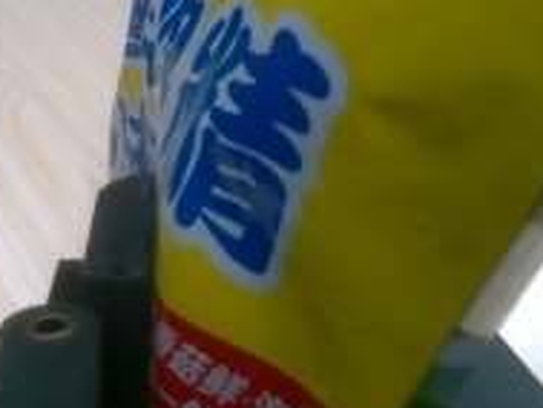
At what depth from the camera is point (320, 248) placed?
0.05 m

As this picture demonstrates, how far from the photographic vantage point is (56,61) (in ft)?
1.21

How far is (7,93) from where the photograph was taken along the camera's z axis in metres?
0.32

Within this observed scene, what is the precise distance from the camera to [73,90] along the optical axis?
35.2cm

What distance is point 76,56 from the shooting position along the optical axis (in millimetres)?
386

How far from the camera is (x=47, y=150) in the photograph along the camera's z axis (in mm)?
297

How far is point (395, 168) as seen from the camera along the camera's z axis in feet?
0.16
